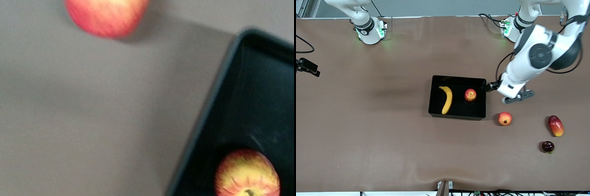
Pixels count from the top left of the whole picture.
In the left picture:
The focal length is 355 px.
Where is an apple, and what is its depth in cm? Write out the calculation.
Pixel: (247, 184)
Edges: (215, 185), (279, 185)
Apparent size = 279 - 215 = 64 px
True size ~ 6.8 cm
Depth = focal length * true size / apparent size = 355 * 6.8 / 64 = 37.7 cm
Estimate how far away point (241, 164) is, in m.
0.373
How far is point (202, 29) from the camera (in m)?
0.381
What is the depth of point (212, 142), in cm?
42.2
